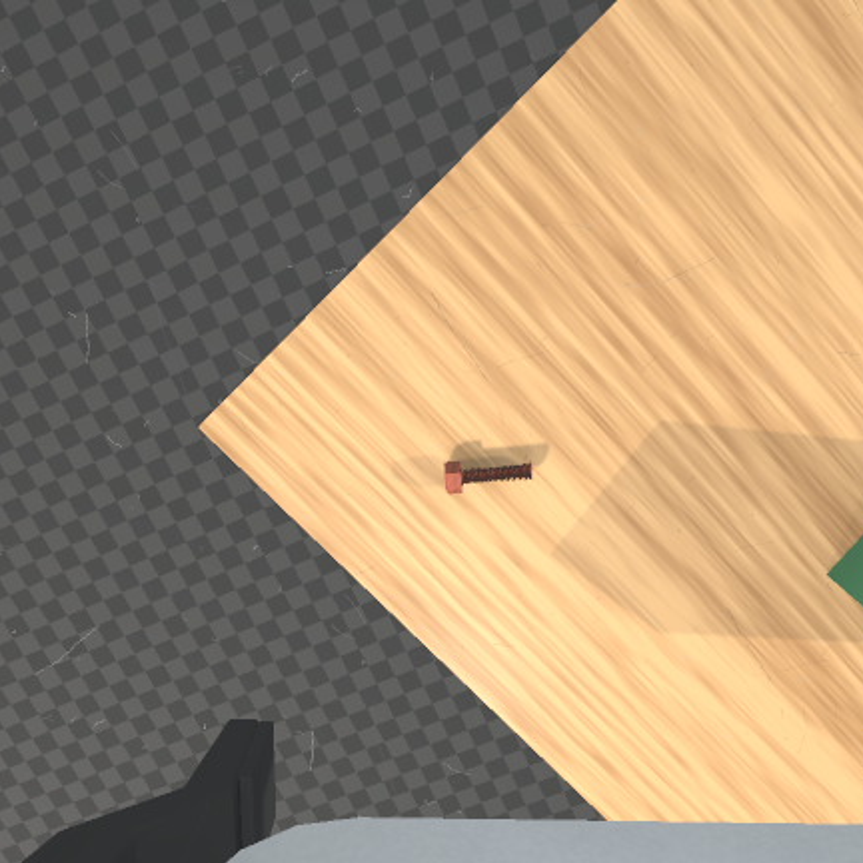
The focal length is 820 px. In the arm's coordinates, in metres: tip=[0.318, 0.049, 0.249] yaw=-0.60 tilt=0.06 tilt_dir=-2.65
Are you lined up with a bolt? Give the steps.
Bolt: at (482, 474)
Going straight down, the gripper lands at: (500, 453)
Gap right in the picture ≈ -0.008 m
Gap up in the picture ≈ -0.006 m
Picture right, in the arm's axes = (cos(yaw), sin(yaw)) = (cos(-0.60), sin(-0.60)) = (0.825, -0.565)
Picture up, in the arm's axes = (-sin(yaw), cos(yaw)) = (0.565, 0.825)
Move = gap right * picture right + gap up * picture up = -0.008 * (0.825, -0.565) + (-0.006) * (0.565, 0.825) = (-0.010, 0.000) m
Goal = tip + move = (0.318, 0.049) + (-0.010, 0.000) = (0.308, 0.049) m
Length of the move = sqrt((-0.010)^2 + 0.000^2) = 0.010 m
Lined up (within 0.02 m)? 0.010 < 0.02, so yes
